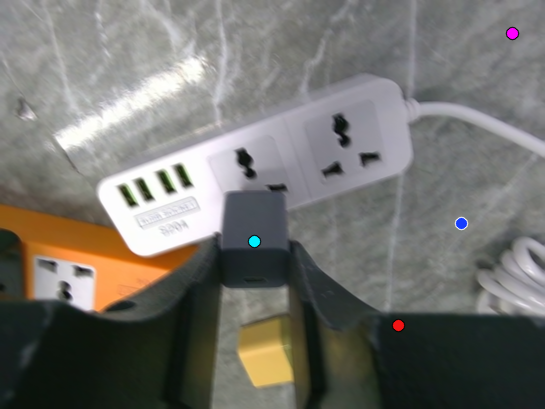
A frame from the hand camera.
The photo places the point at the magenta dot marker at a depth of 6.8 inches.
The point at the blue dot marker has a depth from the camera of 8.6 inches.
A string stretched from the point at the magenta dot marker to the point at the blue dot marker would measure 4.4 inches.
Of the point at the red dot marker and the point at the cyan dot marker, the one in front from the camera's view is the point at the red dot marker.
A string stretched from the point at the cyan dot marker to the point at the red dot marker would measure 3.7 inches.
